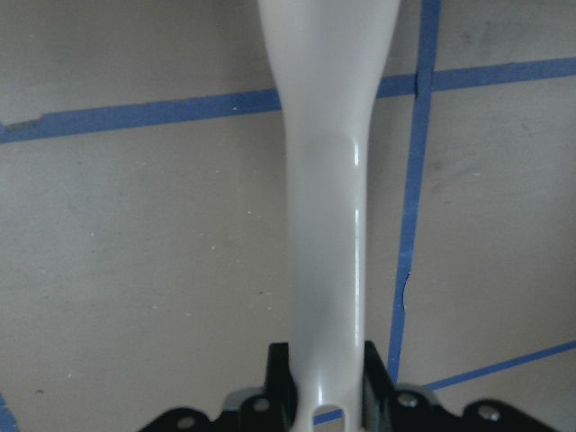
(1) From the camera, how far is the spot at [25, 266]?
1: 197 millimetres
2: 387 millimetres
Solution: 1
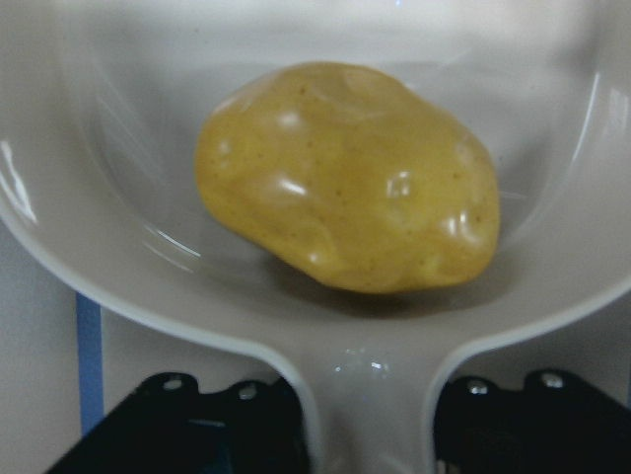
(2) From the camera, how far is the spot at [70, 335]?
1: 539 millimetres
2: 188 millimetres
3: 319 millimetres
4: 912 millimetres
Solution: 2
